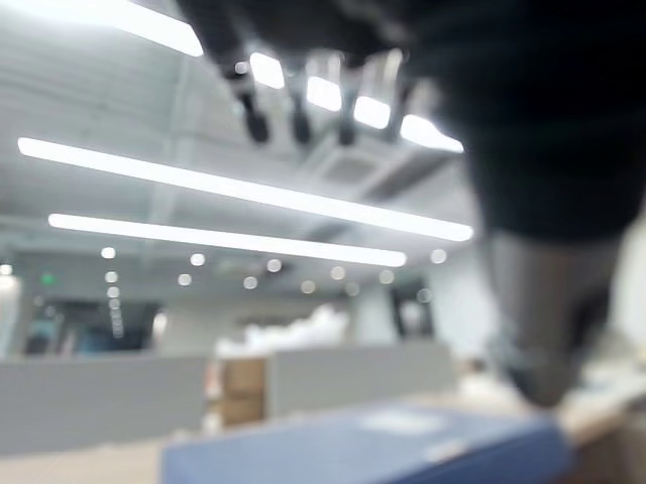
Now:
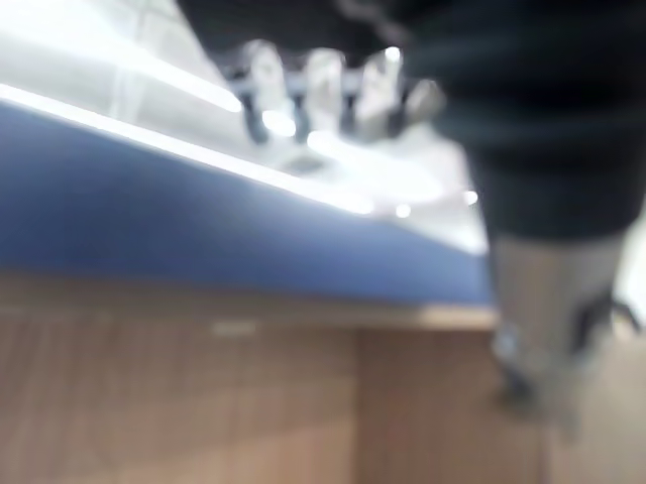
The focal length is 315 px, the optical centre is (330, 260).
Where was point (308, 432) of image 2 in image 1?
out of view
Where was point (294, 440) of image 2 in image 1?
out of view
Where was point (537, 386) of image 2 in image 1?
moved
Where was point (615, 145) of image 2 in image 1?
on the gripper
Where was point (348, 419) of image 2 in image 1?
out of view
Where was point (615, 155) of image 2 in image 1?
on the gripper
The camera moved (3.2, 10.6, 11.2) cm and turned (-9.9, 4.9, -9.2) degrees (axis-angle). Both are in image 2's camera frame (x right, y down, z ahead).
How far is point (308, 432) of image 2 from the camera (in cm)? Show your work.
In image 1: out of view, so can't triangulate
Depth by eye ≈ 52.2 cm
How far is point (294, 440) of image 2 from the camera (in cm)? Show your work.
In image 1: out of view, so can't triangulate
Depth by eye ≈ 50.6 cm
